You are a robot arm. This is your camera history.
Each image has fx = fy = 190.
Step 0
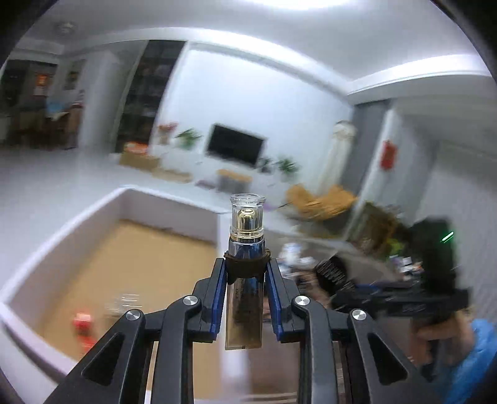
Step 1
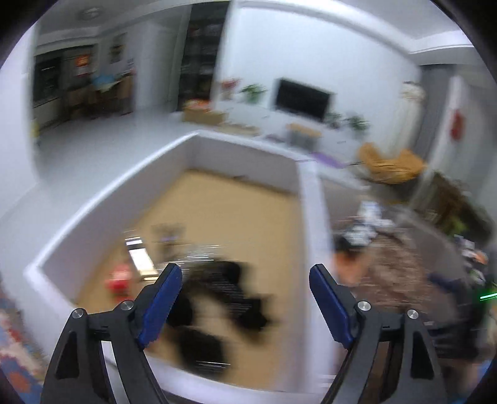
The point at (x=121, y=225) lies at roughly 0.3 meters from the camera.
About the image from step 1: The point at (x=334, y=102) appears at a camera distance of 2.4 meters.
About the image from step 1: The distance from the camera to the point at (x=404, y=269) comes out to 0.3 meters.
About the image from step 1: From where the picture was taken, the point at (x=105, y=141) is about 2.1 meters away.
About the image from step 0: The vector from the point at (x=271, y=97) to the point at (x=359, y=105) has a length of 1.7 meters.
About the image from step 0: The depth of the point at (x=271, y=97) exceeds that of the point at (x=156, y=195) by 2.3 meters.
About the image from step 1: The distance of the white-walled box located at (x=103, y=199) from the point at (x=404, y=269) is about 0.7 meters.
